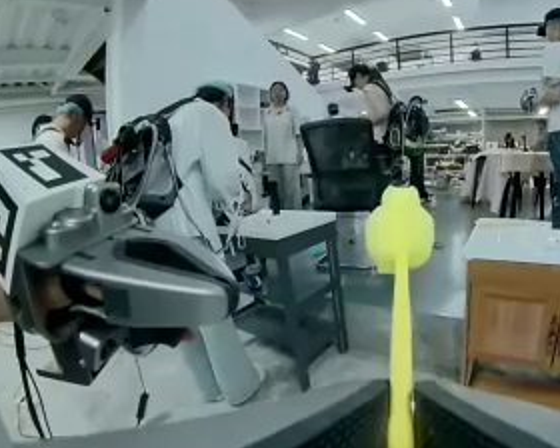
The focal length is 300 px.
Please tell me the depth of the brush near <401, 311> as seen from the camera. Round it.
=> 12 cm
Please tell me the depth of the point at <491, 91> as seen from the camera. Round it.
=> 467 cm
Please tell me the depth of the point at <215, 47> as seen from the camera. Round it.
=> 400 cm
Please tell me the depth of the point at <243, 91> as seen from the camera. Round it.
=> 437 cm
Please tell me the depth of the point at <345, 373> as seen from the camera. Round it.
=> 142 cm
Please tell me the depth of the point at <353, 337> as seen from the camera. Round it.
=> 161 cm
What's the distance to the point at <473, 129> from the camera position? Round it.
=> 490 cm
